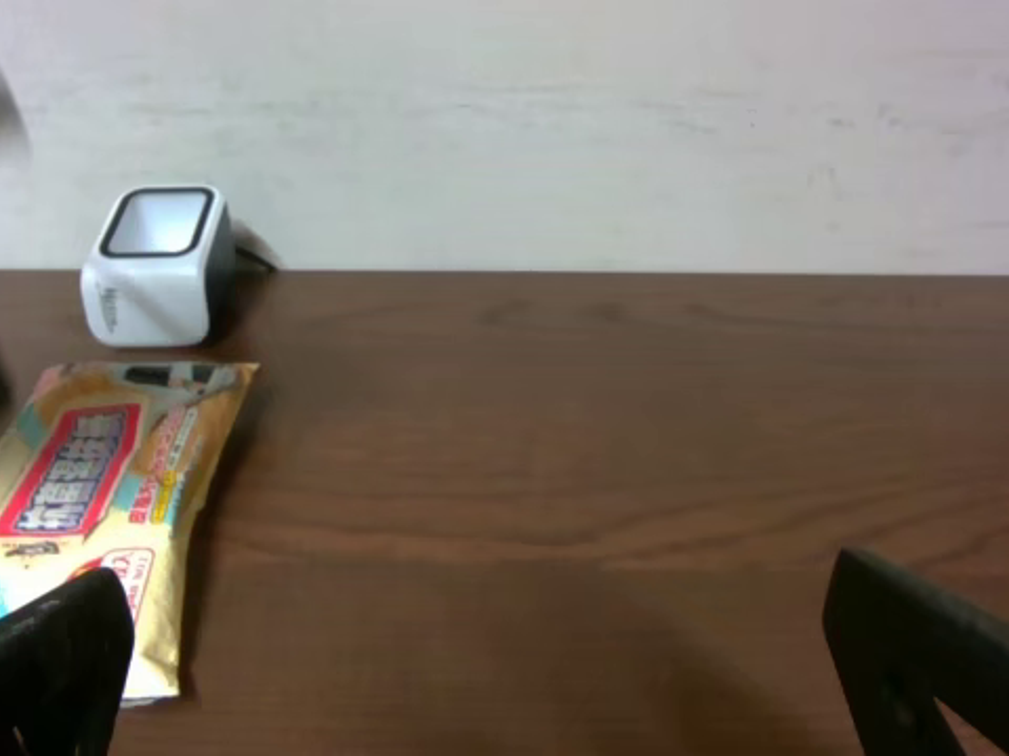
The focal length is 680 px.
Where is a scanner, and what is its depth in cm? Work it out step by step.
Location: (158, 261)
Opposite edges: (83, 266), (236, 266)
Apparent size = 236 - 83 = 153 px
Real size ≈ 10.9 cm
Distance from the camera = focal length × real size / apparent size = 680 × 10.9 / 153 = 48.4 cm
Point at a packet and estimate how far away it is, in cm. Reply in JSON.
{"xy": [74, 505], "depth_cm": 30.2}
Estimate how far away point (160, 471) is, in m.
0.32
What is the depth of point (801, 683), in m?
0.26
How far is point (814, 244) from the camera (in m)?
0.58
